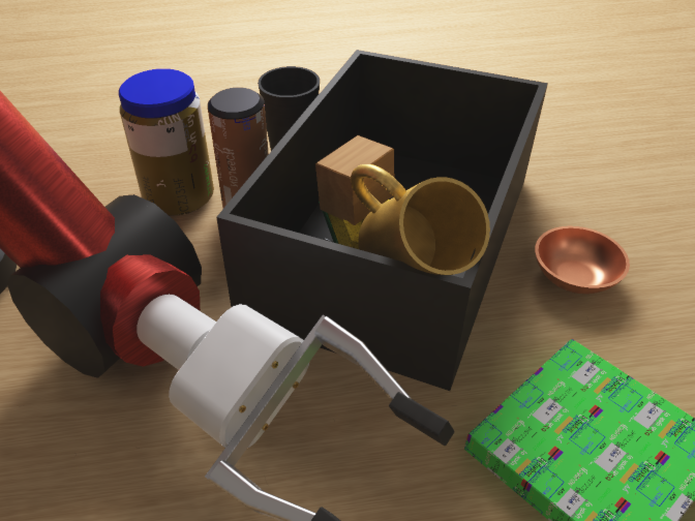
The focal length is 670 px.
Straight-line distance, the mug @ <428, 222> to the can @ <237, 136>: 19.5 cm.
The can @ <237, 136> has a depth from the camera of 61.0 cm.
The bowl @ <581, 259> has a depth from the camera of 65.0 cm.
Measured from the camera, the mug @ <428, 222> is 56.0 cm away.
